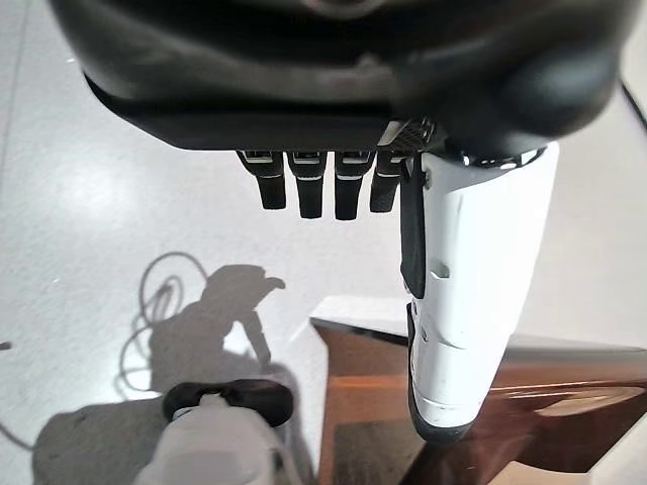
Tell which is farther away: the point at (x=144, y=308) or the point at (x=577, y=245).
It's the point at (x=577, y=245).

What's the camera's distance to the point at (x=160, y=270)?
Close to 0.505m.

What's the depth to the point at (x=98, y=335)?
It's roughly 0.449m from the lens.

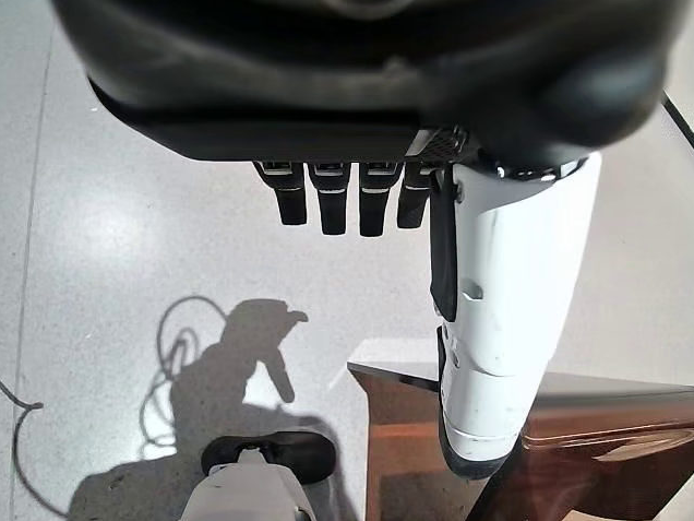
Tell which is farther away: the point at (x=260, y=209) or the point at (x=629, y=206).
It's the point at (x=629, y=206).

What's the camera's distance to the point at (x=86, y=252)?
Close to 0.527m.

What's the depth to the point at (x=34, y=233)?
It's roughly 0.515m from the lens.

